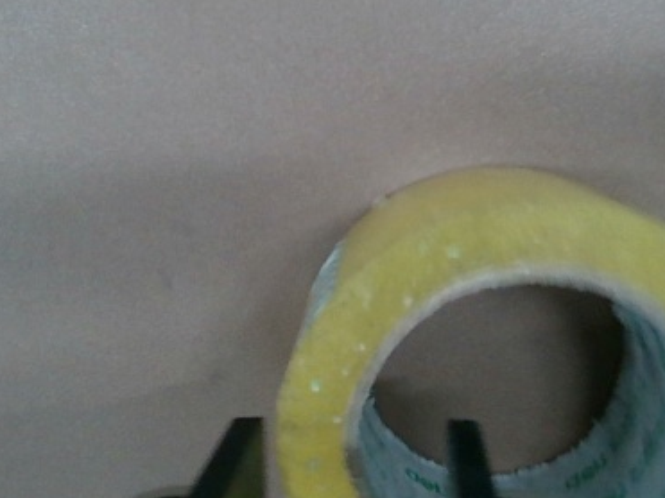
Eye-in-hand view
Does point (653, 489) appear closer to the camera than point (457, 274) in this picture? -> Nope.
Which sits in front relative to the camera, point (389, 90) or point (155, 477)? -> That's point (389, 90).
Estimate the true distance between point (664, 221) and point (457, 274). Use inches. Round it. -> Just about 3 inches.
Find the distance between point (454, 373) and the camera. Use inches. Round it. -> It's about 7 inches away.
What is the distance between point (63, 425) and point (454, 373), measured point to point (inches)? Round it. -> approx 4 inches
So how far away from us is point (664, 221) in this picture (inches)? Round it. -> Approximately 7 inches.
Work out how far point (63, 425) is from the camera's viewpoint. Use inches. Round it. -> 8 inches, roughly.
